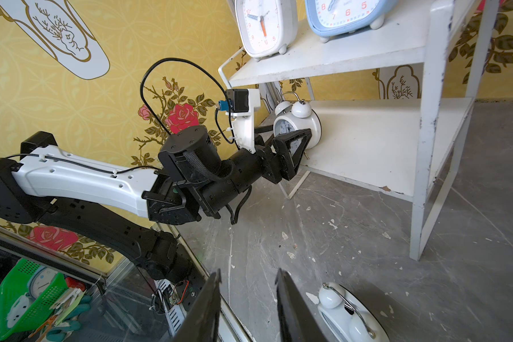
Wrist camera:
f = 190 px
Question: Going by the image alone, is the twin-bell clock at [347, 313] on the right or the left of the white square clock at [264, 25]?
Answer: Right.

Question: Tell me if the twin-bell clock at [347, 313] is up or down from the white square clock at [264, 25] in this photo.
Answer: Down.

